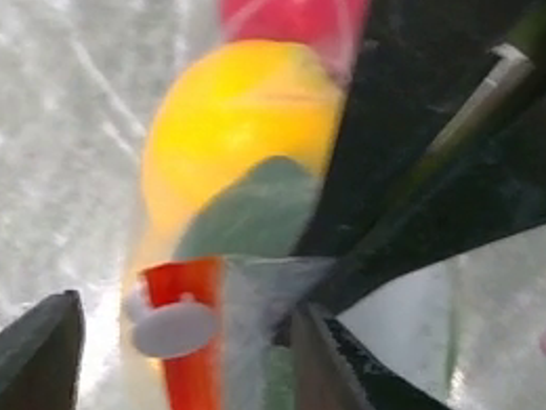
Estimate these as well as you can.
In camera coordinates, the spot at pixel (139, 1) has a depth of 0.463 m.
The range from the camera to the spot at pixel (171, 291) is 0.146 m.
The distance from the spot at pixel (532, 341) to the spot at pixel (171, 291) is 0.343 m.
